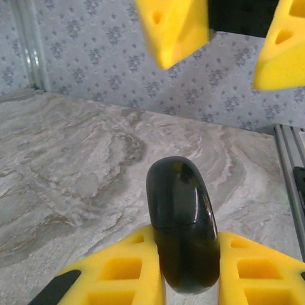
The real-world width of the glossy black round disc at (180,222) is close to 1.9 centimetres.
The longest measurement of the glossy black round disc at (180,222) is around 4.5 centimetres.
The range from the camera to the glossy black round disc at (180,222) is 7.4 centimetres.
